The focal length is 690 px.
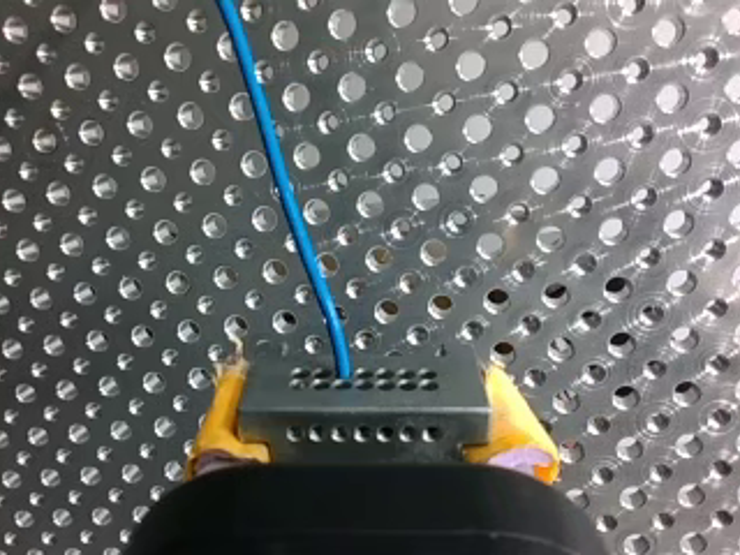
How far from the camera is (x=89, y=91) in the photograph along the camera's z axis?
25.5cm

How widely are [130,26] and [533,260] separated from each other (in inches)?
6.42

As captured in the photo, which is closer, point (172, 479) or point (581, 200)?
point (581, 200)

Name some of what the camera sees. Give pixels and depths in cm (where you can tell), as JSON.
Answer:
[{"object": "grey connector", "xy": [364, 394]}, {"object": "perforated table", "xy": [609, 232], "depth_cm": 23.7}, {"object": "blue cable", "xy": [285, 195]}]

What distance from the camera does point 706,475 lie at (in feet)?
0.825

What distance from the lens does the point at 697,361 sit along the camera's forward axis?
0.242m

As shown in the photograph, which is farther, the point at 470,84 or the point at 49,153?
the point at 49,153

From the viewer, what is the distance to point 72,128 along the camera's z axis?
0.852 feet

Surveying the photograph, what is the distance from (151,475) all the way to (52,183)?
0.126 meters

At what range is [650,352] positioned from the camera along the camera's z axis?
0.244 m

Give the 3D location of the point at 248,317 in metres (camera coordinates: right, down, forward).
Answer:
(-0.047, 0.016, 0.266)

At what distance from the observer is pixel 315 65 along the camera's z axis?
0.790ft

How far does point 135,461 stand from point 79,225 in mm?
102

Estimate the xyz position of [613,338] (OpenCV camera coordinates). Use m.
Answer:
(0.087, 0.022, 0.250)

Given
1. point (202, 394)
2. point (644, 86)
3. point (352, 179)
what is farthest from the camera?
point (202, 394)

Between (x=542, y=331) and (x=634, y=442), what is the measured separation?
2.10 inches

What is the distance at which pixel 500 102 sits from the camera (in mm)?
232

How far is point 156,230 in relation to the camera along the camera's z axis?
26.5 centimetres
